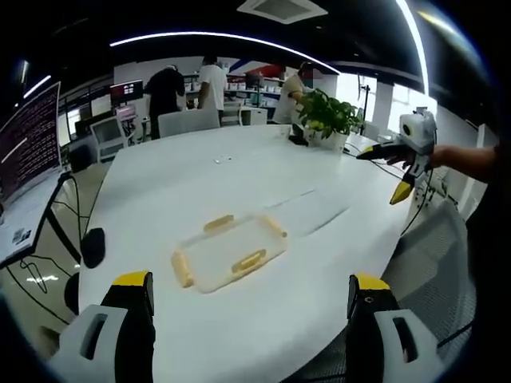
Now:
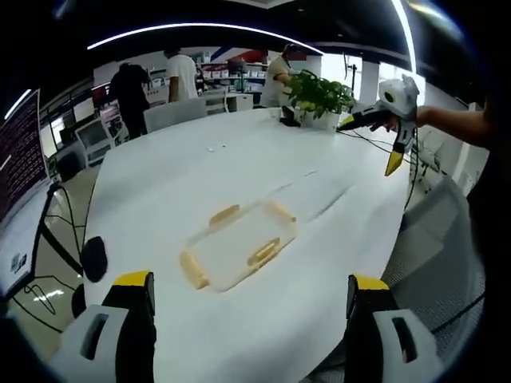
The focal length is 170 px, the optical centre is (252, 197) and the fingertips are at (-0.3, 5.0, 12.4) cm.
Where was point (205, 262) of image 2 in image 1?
[194, 264]
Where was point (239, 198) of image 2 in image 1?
[235, 209]
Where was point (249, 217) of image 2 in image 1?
[242, 228]
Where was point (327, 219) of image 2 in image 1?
[320, 236]
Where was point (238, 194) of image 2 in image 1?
[235, 205]
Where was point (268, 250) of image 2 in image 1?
[253, 260]
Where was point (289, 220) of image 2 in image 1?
[280, 234]
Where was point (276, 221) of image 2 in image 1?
[268, 234]
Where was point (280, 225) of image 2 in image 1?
[271, 238]
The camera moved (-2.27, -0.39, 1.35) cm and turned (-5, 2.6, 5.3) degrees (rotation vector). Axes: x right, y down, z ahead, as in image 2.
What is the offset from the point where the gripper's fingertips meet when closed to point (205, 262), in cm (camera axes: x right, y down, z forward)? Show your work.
In image 1: (194, 264)
Lens distortion: too large to triangulate
Estimated depth ≈ 23.9 cm
Right of the camera ≈ -7.2 cm
Down from the camera ≈ 9.9 cm
Offset = (right, down, depth) - fingertips = (-7.2, 9.9, 23.9) - (-0.3, 5.0, 12.4) = (-6.9, 4.9, 11.5) cm
Between the fingers? no
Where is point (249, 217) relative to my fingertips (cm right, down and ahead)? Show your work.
In image 1: (242, 228)
Lens distortion: small
Corrected for the turn = (242, 228) rotated by (5, -2.6, -5.3) degrees = (237, 214)
Disparity in x = 237 - 249 = -12 px
Pixels from centre = 237 - 252 = -15 px
Depth = (focal length · move right - pixels from centre · move ahead) / disparity = (170 · (-2.27) - (-15) · 1.35) / (-12) = (-385.9 - (-20.25)) / (-12) = -365.65 / (-12) = 30.5 cm
Right of the camera = (x - centre x) · depth / focal length = (249 - 252) · 30.5 / 170 = -0.5 cm
Down from the camera = (y - centre y) · depth / focal length = (217 - 197) · 30.5 / 170 = 3.6 cm
Offset = (right, down, depth) - fingertips = (-0.5, 3.6, 30.5) - (-0.3, 5.0, 12.4) = (-0.2, -1.4, 18.1) cm
Between the fingers? no
